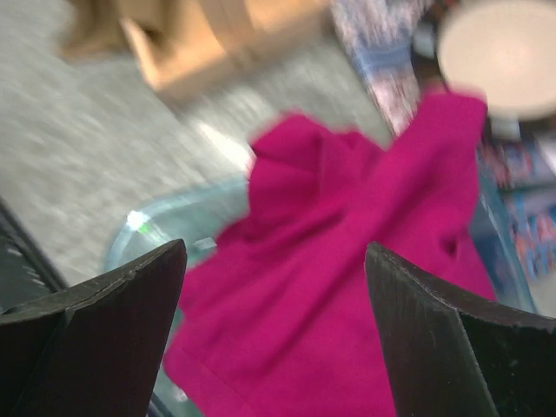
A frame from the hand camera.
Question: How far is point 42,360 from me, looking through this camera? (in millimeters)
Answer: 63 mm

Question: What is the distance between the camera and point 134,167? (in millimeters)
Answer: 450 mm

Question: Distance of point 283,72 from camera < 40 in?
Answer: yes

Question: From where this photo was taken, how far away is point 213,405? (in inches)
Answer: 12.9 in

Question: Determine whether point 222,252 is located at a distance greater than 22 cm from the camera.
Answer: yes

